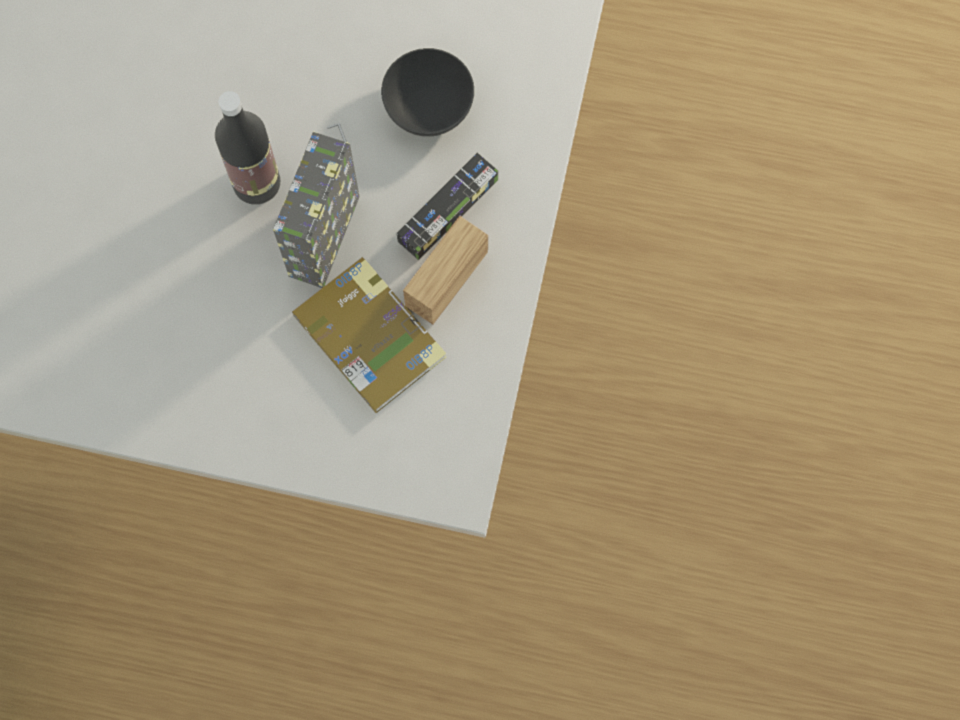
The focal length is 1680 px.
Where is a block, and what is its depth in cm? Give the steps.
Location: (446, 270)
Edges: (414, 311), (478, 228)
Size in the image = sqrt((478 - 414)**2 + (311 - 228)**2) = 105 px
Real size ~ 15.8 cm
Depth = focal length * real size / size in the image = 1680 * 15.8 / 105 = 252.8 cm
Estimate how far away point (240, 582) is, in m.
3.324
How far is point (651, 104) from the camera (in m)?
3.605
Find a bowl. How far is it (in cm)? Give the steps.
Location: (427, 91)
Edges: (395, 123), (459, 60)
Size in the image = sqrt((459 - 395)**2 + (123 - 60)**2) = 90 px
Real size ~ 14.2 cm
Depth = focal length * real size / size in the image = 1680 * 14.2 / 90 = 265.1 cm
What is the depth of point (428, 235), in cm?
257.2
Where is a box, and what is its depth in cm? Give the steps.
Location: (447, 206)
Edges: (405, 248), (490, 163)
Size in the image = sqrt((490 - 405)**2 + (248 - 163)**2) = 120 px
Real size ~ 18.9 cm
Depth = focal length * real size / size in the image = 1680 * 18.9 / 120 = 264.6 cm
